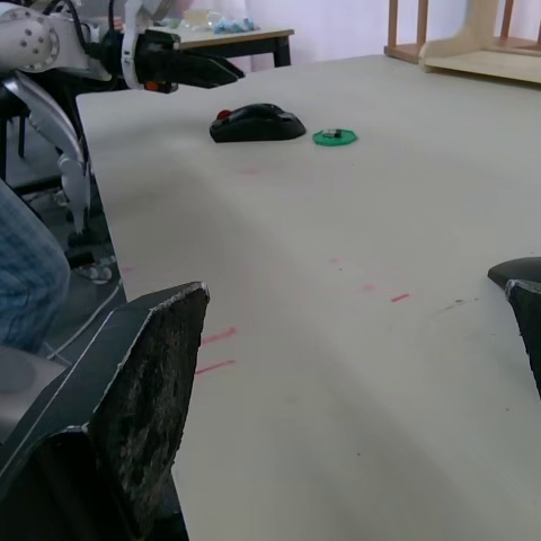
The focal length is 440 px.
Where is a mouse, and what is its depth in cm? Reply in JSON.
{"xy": [259, 121], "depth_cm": 49.4}
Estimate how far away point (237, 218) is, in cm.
35.0
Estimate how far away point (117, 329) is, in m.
0.069
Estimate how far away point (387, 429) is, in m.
0.179
